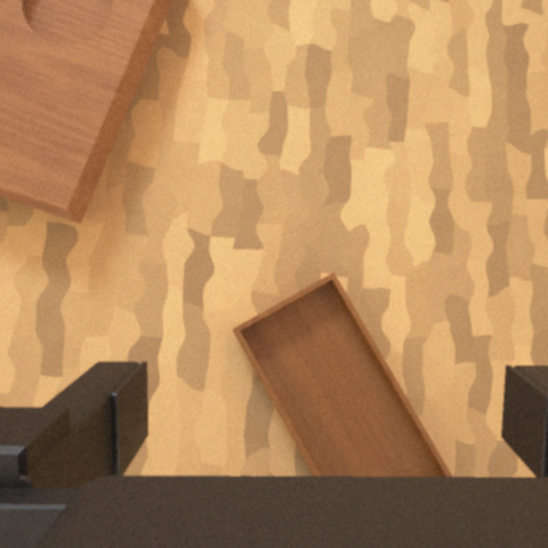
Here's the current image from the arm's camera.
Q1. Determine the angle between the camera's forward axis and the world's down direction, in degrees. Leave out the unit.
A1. 10

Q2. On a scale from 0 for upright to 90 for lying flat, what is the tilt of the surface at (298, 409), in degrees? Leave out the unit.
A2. 90

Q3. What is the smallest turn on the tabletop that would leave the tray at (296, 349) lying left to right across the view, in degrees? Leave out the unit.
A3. 61

